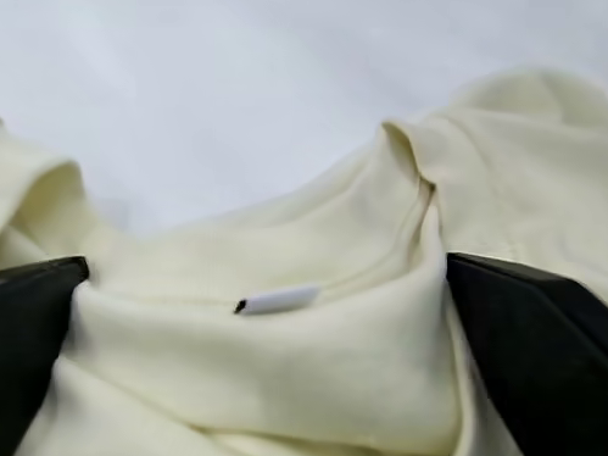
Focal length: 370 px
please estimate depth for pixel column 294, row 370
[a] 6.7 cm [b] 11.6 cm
[a] 6.7 cm
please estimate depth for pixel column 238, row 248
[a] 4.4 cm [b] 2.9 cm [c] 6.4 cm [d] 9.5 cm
[d] 9.5 cm
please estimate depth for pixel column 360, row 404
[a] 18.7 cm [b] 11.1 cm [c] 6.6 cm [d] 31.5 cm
[c] 6.6 cm
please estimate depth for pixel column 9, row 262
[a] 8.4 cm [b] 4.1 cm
[a] 8.4 cm
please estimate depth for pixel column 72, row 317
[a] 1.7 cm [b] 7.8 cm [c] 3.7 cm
[b] 7.8 cm
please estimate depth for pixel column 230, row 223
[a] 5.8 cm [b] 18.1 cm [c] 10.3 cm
[c] 10.3 cm
